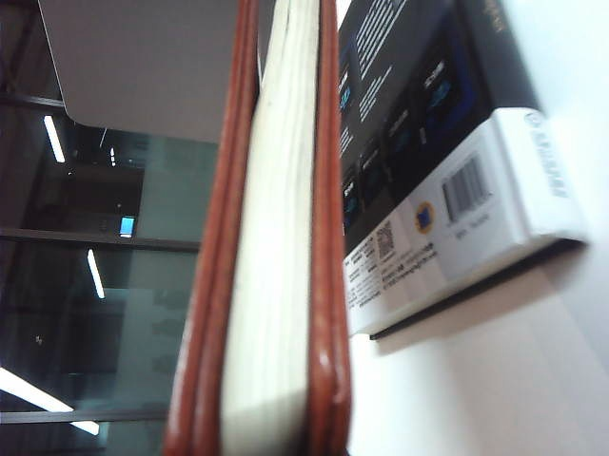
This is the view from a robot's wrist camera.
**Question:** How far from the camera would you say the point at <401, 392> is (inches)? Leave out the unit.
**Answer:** 10.1

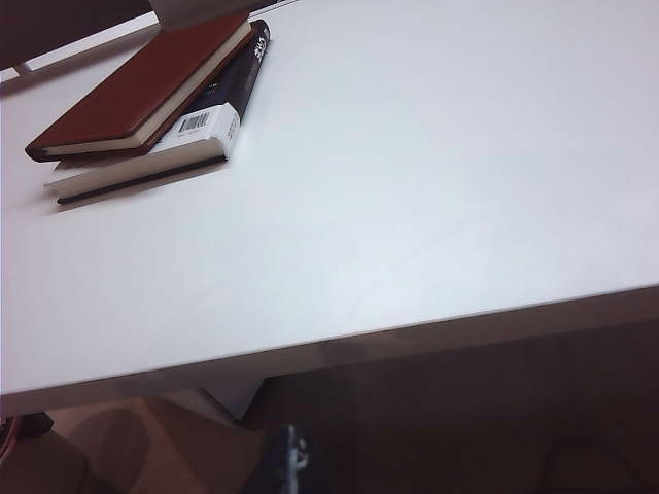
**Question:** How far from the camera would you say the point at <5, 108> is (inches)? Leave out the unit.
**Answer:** 28.9

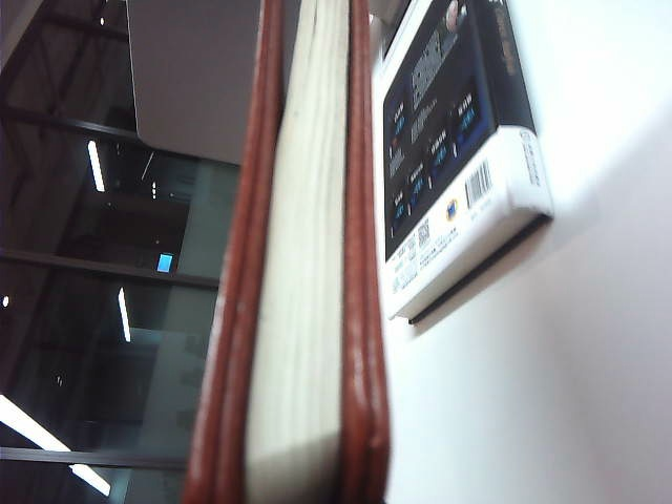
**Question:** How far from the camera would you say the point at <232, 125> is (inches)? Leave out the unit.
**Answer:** 34.6

